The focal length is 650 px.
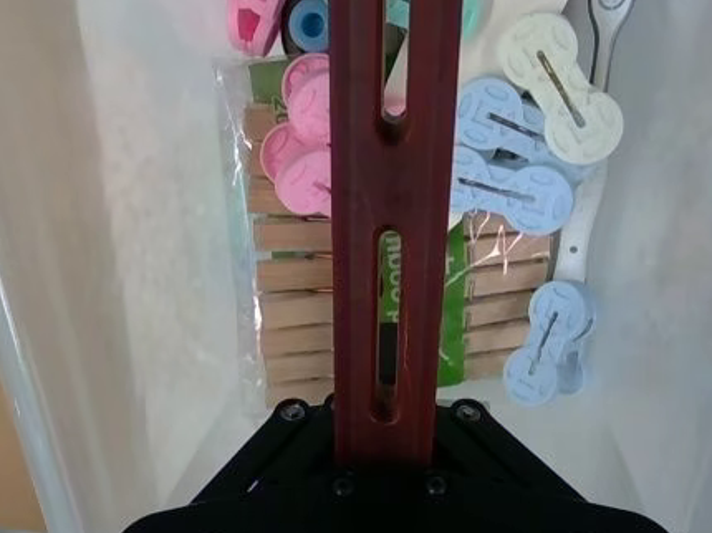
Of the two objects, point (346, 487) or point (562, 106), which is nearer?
point (346, 487)

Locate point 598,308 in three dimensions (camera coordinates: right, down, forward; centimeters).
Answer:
(10.4, 1.8, 28.4)

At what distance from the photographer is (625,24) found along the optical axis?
238 millimetres

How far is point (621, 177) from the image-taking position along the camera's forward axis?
26.2 centimetres

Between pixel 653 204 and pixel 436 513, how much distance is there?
0.617 feet

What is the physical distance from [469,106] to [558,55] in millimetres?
33

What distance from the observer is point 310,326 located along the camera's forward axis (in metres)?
0.27

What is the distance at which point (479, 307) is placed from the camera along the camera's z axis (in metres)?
0.28

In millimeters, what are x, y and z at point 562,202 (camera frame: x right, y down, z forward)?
(73, -23, 233)

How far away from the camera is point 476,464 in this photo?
14.0cm

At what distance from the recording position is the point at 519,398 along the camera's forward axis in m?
0.29

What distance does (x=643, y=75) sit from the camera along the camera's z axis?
0.24 m

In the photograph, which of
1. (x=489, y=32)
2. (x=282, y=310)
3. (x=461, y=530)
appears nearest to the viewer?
(x=461, y=530)

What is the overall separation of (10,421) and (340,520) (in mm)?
407

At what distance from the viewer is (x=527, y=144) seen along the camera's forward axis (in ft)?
0.75

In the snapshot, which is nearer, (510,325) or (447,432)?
(447,432)
